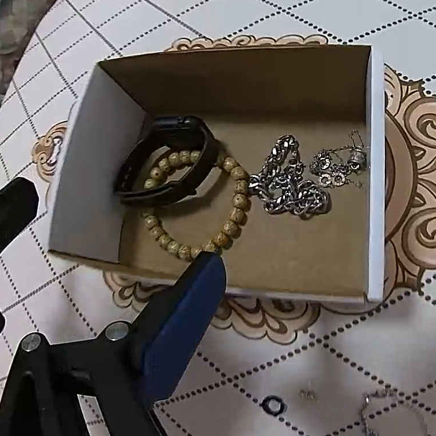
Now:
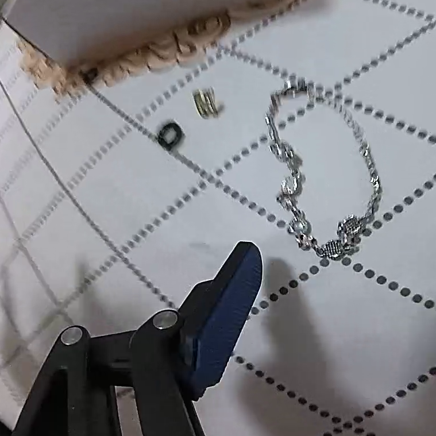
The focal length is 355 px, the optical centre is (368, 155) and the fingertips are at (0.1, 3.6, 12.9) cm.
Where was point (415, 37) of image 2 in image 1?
out of view
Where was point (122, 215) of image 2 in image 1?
out of view
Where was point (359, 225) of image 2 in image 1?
out of view
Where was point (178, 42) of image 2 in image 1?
[264, 312]
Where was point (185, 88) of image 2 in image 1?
[280, 366]
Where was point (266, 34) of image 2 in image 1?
[356, 333]
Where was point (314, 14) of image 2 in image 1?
[400, 320]
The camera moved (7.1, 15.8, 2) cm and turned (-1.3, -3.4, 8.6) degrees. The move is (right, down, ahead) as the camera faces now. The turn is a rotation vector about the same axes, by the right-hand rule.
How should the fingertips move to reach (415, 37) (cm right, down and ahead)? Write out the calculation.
In image 1: out of view, so can't triangulate
Estimated depth ≈ 15.6 cm
Right of the camera ≈ 2.1 cm
Down from the camera ≈ -5.4 cm
Offset = (right, down, depth) − fingertips = (2.1, -5.4, 15.6) − (0.1, 3.6, 12.9) = (2.0, -9.0, 2.7) cm
Is that point where the fingertips would close? no
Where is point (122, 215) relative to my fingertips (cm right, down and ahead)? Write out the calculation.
In image 1: out of view, so can't triangulate
Estimated depth ≈ 14.0 cm
Right of the camera ≈ -12.0 cm
Down from the camera ≈ 2.9 cm
Offset = (right, down, depth) − fingertips = (-12.0, 2.9, 14.0) − (0.1, 3.6, 12.9) = (-12.1, -0.7, 1.1) cm
Is that point where the fingertips would close? no
